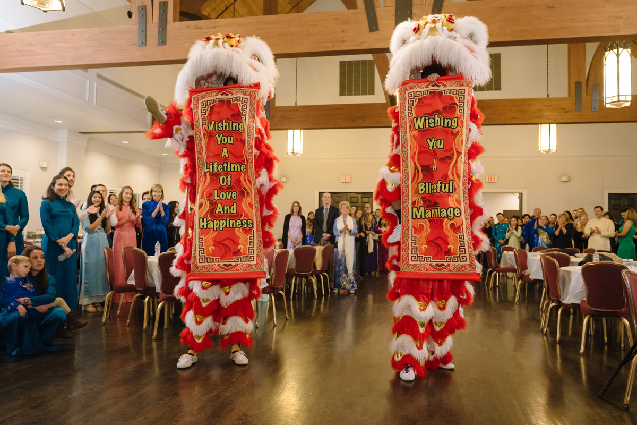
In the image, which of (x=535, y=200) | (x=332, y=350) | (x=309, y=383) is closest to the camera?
(x=309, y=383)

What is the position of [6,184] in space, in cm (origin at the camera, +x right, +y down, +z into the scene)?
(-294, -26, 428)

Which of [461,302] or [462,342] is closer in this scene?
[461,302]

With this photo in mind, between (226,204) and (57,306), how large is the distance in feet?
5.53

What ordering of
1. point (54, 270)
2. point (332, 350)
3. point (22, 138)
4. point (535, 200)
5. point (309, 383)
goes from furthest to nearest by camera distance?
point (535, 200)
point (22, 138)
point (54, 270)
point (332, 350)
point (309, 383)

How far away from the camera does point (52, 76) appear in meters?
7.15

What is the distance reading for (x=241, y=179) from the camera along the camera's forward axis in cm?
308

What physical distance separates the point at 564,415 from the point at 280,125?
25.2ft

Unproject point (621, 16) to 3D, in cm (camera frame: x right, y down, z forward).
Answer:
(280, -181, 418)

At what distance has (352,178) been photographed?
43.2 feet

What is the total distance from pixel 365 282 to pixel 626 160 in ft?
27.1

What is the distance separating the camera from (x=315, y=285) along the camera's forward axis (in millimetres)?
6984

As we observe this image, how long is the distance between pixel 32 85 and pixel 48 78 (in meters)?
0.33

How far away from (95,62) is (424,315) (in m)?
4.54

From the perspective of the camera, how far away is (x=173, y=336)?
3996 mm

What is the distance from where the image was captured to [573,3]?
4246 millimetres

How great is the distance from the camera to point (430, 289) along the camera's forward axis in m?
2.77

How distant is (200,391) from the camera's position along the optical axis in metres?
2.55

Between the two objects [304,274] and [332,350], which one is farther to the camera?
[304,274]

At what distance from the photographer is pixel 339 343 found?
12.4 feet

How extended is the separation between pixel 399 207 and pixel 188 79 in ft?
5.51

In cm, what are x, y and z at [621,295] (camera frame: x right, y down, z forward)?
(231, 63, 346)

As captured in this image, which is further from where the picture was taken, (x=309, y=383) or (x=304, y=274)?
(x=304, y=274)
